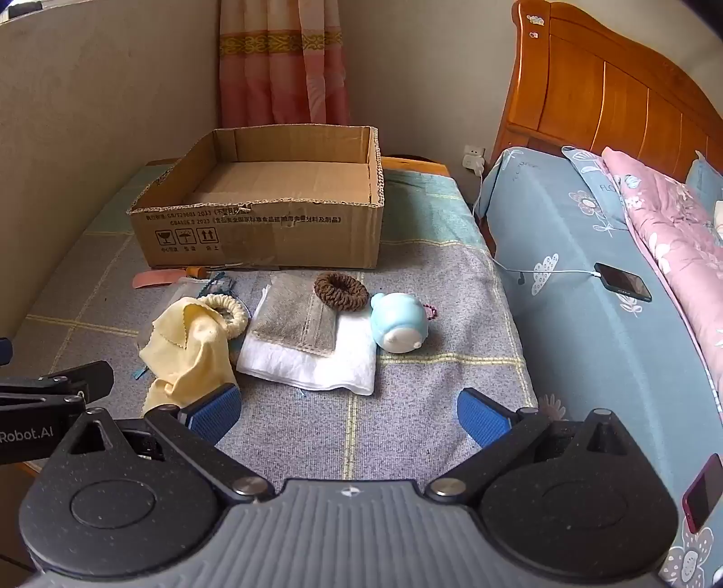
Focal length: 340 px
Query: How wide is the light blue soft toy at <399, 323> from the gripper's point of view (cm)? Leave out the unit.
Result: 5
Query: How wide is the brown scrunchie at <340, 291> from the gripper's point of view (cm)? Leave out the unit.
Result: 5
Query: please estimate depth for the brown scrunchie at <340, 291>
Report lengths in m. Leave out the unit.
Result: 0.28
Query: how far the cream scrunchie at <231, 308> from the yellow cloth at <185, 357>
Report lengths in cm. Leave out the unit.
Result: 6
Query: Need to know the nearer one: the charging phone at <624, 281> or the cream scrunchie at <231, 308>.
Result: cream scrunchie
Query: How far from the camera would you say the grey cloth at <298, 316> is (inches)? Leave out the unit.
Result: 11
